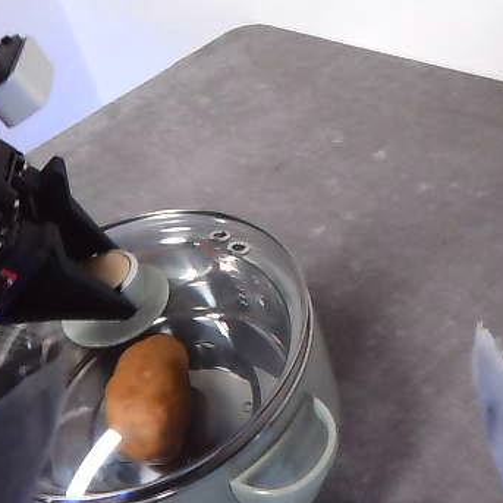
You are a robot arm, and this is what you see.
**Would the gripper still be short of the potato located at (150, 396) after advancing 42 centimetres in the direction it points?
[1] Yes
[2] No**
[2]

**Looking at this wrist-camera photo, should the end effector go up or down to be pointed right at the potato located at (150, 396)?
[1] down
[2] up**
[1]

**The potato located at (150, 396) on the left side of the tool?
[1] Yes
[2] No**
[1]

